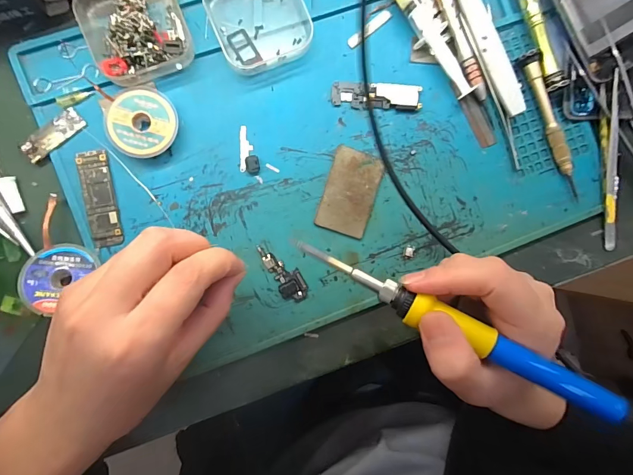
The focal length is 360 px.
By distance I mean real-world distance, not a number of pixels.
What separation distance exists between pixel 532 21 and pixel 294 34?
0.17 meters

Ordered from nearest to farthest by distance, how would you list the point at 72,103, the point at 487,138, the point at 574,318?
the point at 72,103 < the point at 487,138 < the point at 574,318

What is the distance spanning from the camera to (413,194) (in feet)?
0.86

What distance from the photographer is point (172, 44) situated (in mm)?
239

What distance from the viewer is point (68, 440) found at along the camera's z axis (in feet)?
0.60

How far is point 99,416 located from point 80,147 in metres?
0.17

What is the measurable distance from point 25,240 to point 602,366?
1.31 m

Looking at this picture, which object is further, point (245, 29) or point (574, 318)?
point (574, 318)

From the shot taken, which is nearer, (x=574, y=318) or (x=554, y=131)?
(x=554, y=131)

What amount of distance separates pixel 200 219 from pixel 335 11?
0.18 metres

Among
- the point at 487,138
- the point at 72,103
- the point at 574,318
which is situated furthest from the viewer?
the point at 574,318

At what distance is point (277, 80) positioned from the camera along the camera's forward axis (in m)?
0.26

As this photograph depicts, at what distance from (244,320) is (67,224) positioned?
0.439 feet

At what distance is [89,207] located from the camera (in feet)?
0.78

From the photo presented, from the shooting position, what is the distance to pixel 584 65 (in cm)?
25.8

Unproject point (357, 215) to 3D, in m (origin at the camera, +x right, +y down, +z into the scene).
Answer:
(0.030, -0.016, 0.258)

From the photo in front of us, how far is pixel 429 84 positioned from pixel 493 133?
0.06m

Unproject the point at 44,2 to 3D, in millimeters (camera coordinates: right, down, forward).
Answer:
(-174, -150, 228)

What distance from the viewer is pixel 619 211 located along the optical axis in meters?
0.27

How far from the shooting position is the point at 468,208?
26.6cm

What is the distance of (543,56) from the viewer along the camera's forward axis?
25.9 cm

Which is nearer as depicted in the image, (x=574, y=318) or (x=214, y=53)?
(x=214, y=53)

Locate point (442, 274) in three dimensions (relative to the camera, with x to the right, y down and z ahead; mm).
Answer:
(67, 19, 186)
